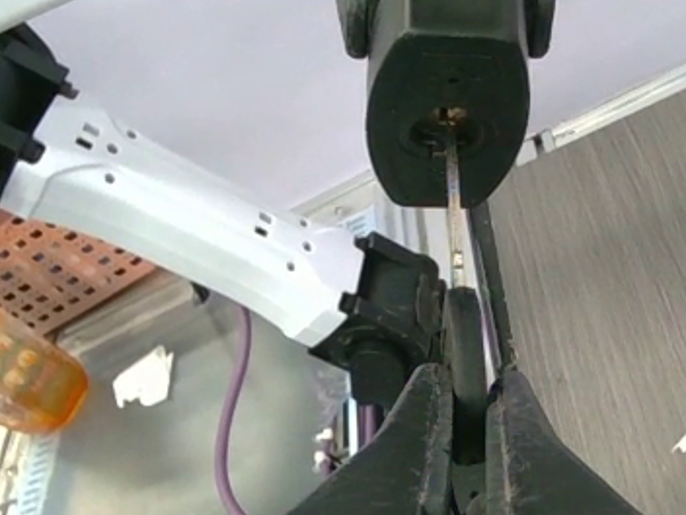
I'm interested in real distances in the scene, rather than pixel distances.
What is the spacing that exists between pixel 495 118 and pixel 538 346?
0.483 m

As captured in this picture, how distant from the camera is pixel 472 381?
12.9 centimetres

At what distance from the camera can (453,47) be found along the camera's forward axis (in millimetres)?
136

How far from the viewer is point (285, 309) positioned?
519 mm

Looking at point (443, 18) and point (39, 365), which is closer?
point (443, 18)

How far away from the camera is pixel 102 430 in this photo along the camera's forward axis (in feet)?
2.793

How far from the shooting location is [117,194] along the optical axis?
0.474 meters

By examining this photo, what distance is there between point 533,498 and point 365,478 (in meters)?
0.019

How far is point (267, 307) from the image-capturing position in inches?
20.52

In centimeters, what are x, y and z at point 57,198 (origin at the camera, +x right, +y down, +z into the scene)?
(-14.6, -3.1, 47.3)

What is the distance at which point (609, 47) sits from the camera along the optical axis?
0.767m

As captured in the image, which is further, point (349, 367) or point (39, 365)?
point (39, 365)

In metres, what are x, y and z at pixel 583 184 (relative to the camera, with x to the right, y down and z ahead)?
(0.202, -0.062, 0.688)

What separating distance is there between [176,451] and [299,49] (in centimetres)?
37.3

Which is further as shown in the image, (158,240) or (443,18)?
(158,240)

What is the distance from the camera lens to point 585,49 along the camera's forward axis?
0.770 m

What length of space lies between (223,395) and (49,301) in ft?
0.991
